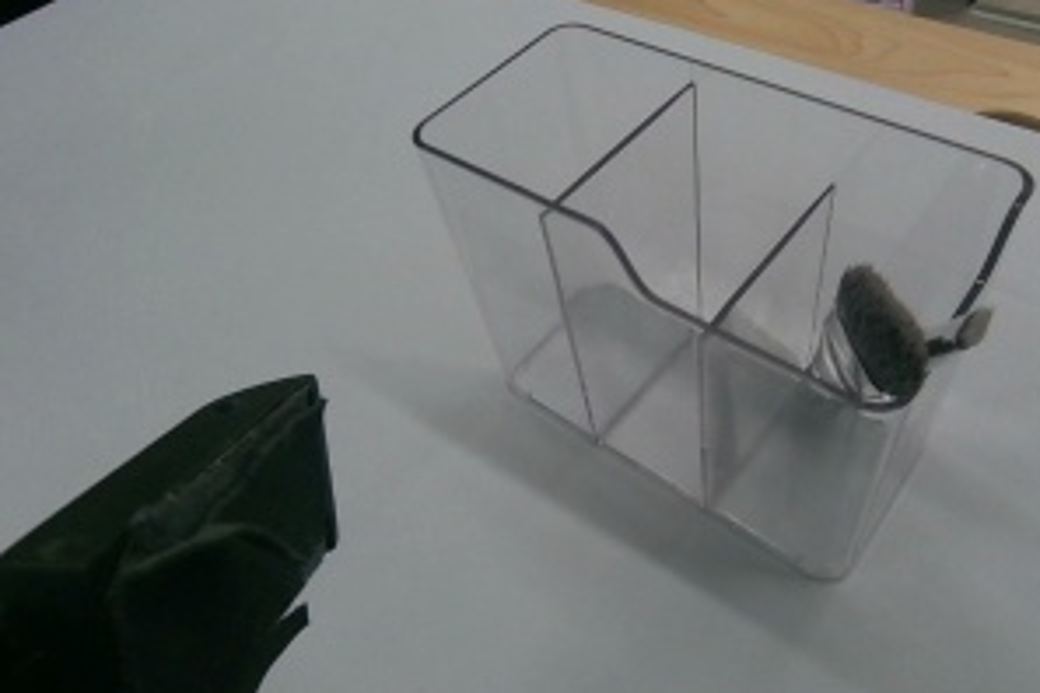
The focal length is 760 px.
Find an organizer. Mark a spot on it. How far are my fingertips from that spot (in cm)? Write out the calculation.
Where the fingertips would meet: at (688, 424), depth ≈ 11.2 cm
Organizer: at (670, 194), depth ≈ 20.9 cm
Ahead = object depth − fingertip depth = 20.9 − 11.2 = 9.7 cm
Right of the fingertips ≈ 0.3 cm
Down from the fingertips ≈ -5.6 cm
Total distance = √(ahead² + right² + down²) = √(9.7² + 0.3² + (-5.6)²) = 11.2 cm
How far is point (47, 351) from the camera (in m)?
0.290
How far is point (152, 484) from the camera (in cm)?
6.5
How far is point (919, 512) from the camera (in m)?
0.217
